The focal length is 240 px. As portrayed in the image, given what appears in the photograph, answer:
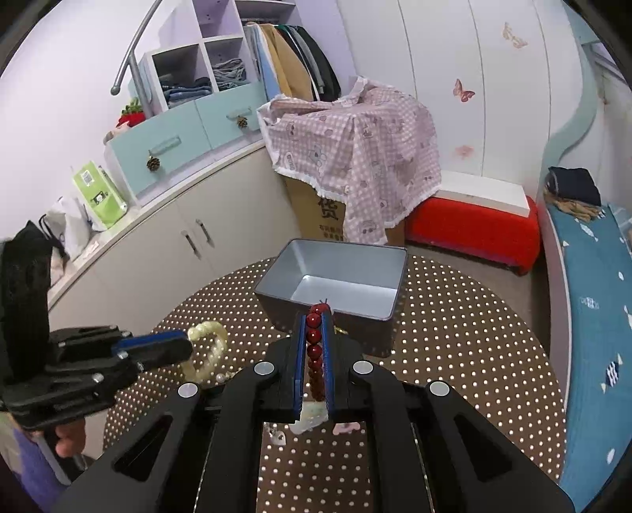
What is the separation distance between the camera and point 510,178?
39.05 inches

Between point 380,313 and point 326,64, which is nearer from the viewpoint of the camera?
point 380,313

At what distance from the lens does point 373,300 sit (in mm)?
282

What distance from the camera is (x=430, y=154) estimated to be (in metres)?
1.051

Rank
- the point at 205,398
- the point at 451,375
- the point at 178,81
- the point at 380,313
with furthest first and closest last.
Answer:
1. the point at 178,81
2. the point at 380,313
3. the point at 451,375
4. the point at 205,398

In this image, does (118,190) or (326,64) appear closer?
(118,190)

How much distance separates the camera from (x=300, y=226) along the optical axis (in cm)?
126.3

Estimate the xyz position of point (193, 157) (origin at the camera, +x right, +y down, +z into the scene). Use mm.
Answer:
(-469, -423, 828)

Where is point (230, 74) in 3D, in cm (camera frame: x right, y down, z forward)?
(-37.8, -89.0, 85.2)

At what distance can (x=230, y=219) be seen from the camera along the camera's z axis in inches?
37.05

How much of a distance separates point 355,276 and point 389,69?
1380 millimetres

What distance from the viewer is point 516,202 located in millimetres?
851

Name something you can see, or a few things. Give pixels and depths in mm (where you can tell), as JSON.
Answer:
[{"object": "pink checked cloth", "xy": [355, 150], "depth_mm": 722}, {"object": "dark red bead bracelet", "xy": [313, 347]}, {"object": "blue bed", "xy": [592, 315]}, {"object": "round brown dotted table", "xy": [454, 335], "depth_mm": 220}, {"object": "open grey metal tin", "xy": [333, 281], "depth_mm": 322}]

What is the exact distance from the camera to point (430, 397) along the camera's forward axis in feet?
0.199

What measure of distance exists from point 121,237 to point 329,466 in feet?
2.681

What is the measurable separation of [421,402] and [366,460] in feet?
0.494

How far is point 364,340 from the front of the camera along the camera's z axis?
0.217 meters

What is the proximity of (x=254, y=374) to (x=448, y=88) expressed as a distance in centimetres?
148.6
